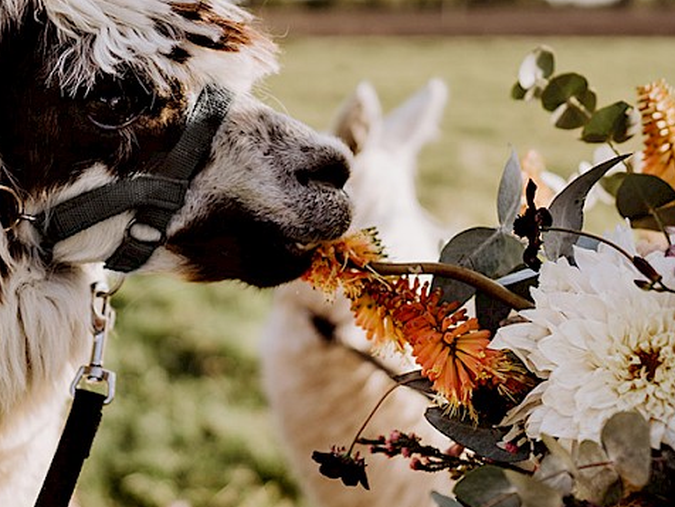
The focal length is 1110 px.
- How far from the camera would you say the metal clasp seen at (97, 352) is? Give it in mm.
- About 673 mm.
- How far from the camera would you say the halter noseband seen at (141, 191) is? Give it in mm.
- About 679 mm.
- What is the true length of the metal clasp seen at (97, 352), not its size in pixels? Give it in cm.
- About 7.5 cm.
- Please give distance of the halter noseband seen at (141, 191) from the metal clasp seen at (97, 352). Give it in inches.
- About 4.0 in.
